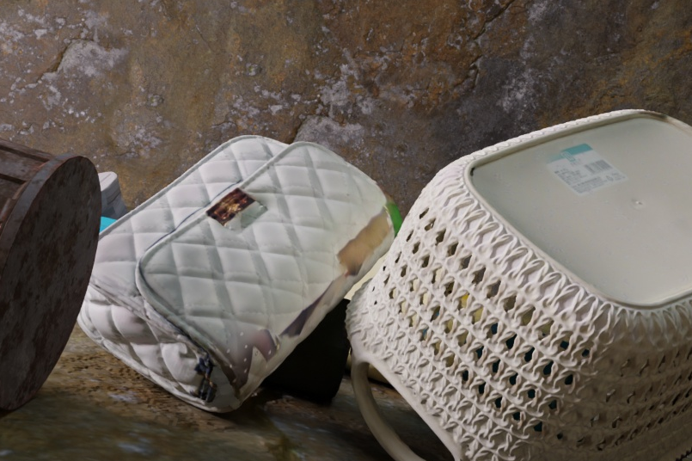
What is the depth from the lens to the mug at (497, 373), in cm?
57.1
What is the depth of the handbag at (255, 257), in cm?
49.5
